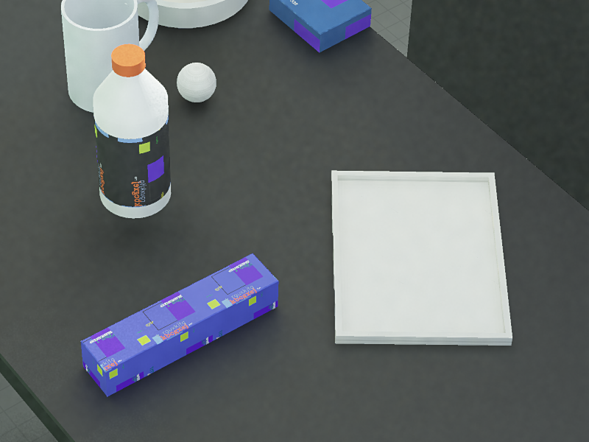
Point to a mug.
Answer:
(99, 43)

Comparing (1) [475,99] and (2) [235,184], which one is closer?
(2) [235,184]

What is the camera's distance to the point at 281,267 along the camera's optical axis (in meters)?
1.723

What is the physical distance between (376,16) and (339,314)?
176.9 centimetres

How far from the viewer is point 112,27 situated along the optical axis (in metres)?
1.781

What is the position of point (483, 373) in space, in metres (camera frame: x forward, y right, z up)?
(1.643, 0.168, -0.136)

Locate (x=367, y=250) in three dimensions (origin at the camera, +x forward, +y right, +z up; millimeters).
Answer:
(1736, 69, -28)

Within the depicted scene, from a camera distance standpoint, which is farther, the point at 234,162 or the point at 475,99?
the point at 475,99

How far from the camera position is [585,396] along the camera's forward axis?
5.344 feet

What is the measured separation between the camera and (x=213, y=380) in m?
1.631

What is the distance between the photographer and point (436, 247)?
1741mm

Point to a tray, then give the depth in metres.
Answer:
(418, 259), 1.730 metres

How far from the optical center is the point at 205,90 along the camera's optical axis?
184.7cm

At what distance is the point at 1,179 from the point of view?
1791 mm

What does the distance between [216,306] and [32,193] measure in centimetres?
25.2

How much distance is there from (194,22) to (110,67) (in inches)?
6.16

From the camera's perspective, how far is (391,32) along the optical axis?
3349mm

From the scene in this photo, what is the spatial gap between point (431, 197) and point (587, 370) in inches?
9.62

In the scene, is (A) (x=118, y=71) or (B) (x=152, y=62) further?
(B) (x=152, y=62)
